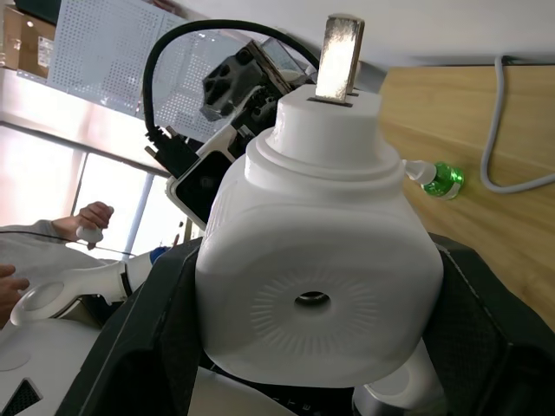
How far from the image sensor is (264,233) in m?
0.067

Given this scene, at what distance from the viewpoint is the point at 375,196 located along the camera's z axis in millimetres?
71

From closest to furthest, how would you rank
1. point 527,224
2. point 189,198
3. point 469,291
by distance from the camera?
point 469,291 → point 189,198 → point 527,224

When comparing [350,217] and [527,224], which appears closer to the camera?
[350,217]

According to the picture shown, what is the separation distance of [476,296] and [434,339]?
22 mm

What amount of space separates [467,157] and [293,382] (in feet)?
1.450

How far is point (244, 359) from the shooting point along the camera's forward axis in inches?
3.39

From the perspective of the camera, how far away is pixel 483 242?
1.273 ft

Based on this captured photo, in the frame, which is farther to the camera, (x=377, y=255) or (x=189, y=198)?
(x=189, y=198)

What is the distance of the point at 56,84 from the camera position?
1.207 metres

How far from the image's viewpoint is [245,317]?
78 mm

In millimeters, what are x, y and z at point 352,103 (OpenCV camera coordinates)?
(17, -24, 76)

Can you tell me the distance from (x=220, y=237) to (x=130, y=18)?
1.354 metres

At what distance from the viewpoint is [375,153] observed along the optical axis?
71 mm

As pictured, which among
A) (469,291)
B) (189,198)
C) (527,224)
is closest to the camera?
(469,291)

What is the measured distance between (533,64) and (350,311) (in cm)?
48.4

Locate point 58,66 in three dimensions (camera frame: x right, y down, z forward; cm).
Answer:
(-76.8, -50.7, 117.4)

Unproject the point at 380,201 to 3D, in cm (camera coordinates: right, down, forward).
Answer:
(2.2, -0.2, 7.2)

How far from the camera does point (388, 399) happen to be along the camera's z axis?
39.7 cm

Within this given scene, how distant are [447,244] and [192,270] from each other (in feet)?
0.203

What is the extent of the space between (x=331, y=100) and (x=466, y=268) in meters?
0.047

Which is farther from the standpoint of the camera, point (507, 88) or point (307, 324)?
point (507, 88)

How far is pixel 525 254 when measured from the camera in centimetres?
34.0
